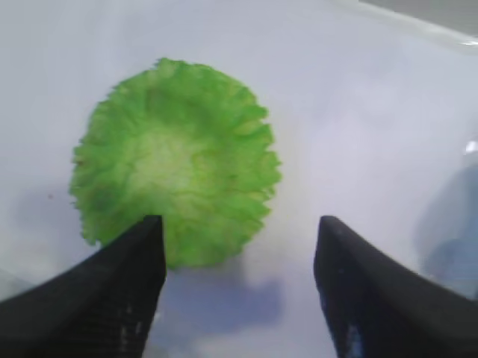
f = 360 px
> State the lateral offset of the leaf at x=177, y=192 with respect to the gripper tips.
1.3 inches left
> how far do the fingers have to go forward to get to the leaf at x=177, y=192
About 3.0 inches
